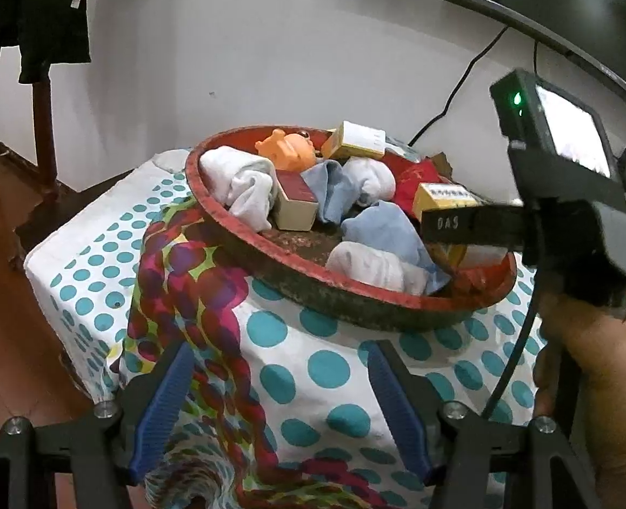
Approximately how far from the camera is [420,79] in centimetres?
50.9

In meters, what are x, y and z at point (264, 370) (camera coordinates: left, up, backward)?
(0.027, -0.066, -0.179)

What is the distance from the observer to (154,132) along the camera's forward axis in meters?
0.79

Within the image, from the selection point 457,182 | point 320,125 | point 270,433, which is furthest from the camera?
point 320,125

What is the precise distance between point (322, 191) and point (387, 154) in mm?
200

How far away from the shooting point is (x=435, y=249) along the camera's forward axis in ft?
0.85

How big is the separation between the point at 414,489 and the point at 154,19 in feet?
3.24

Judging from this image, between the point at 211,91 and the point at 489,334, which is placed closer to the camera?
the point at 489,334

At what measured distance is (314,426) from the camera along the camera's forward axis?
16.8 cm

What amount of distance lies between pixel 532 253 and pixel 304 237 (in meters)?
0.18

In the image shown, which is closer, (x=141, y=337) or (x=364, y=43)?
(x=141, y=337)

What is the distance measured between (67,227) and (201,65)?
0.48 m

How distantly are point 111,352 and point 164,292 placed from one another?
0.456 feet

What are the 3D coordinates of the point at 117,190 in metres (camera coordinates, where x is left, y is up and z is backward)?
(0.350, 0.117, -0.516)

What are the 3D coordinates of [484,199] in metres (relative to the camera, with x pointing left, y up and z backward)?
(-0.309, 0.096, -0.535)

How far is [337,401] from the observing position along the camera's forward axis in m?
0.17

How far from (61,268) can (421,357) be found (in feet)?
1.39

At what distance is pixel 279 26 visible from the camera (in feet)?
1.79

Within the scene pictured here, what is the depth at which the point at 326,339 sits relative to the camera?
194 millimetres

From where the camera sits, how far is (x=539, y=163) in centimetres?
12.5

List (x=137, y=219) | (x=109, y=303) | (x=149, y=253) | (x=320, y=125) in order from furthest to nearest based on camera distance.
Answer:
(x=320, y=125) → (x=137, y=219) → (x=109, y=303) → (x=149, y=253)

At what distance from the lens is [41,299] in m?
0.34

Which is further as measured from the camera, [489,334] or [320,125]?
[320,125]
